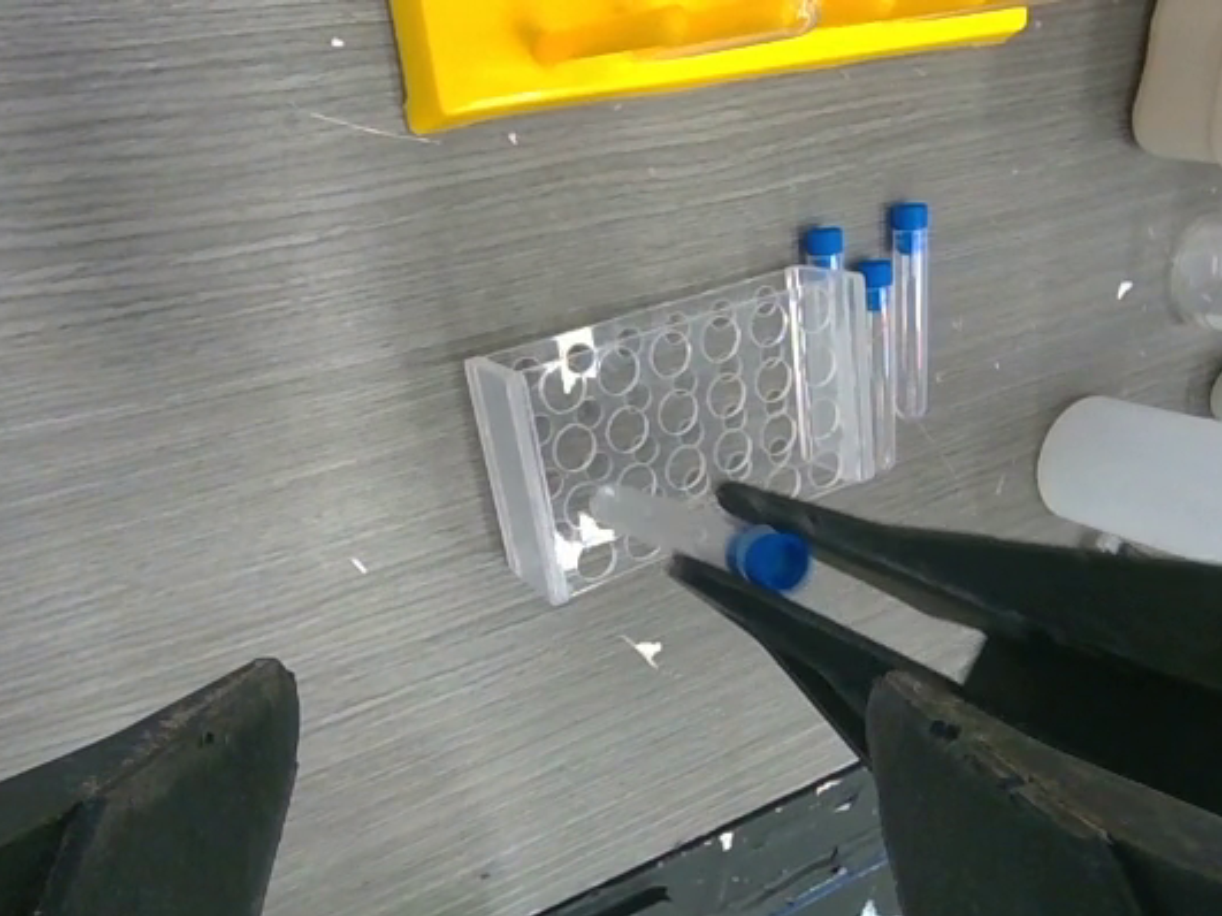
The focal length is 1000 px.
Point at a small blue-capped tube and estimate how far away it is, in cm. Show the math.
Position in the image: (910, 212)
Edges: (909, 203), (909, 420)
Apparent size = 420 - 203 = 217 px
True size ≈ 8.7 cm
Depth = focal length × true size / apparent size = 1000 × 8.7 / 217 = 40.1 cm
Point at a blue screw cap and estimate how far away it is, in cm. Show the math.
Position in the image: (769, 553)
Edges: (731, 547), (808, 570)
Apparent size = √((808 - 731)² + (570 - 547)²) = 80 px
True size ≈ 1.7 cm
Depth = focal length × true size / apparent size = 1000 × 1.7 / 80 = 21.2 cm
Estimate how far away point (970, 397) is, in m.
0.425
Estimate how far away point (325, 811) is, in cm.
33.8
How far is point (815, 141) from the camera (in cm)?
34.6
